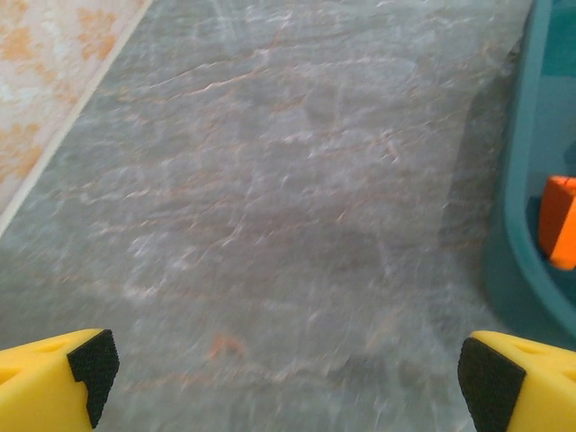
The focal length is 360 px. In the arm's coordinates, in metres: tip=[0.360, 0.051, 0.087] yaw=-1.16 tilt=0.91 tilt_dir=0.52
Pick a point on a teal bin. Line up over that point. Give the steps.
Teal bin: pixel (531, 294)
Where the gripper would land: (313, 364)
Gap right in the image: about 0.075 m
Gap up in the image: about 0.016 m
Image right, in the arm's axes = (cos(yaw), sin(yaw)) = (cos(-1.16), sin(-1.16)) = (0.399, -0.917)
Image up, in the arm's axes = (-sin(yaw), cos(yaw)) = (0.917, 0.399)
Move = gap right * image right + gap up * image up = 0.075 * (0.399, -0.917) + 0.016 * (0.917, 0.399) = (0.045, -0.062) m
New position = tip + move = (0.360, 0.051) + (0.045, -0.062) = (0.405, -0.011) m
Distance to move = sqrt(0.045^2 + (-0.062)^2) = 0.077 m
Lined up before moving (within 0.02 m)? 0.077 >= 0.02, so no
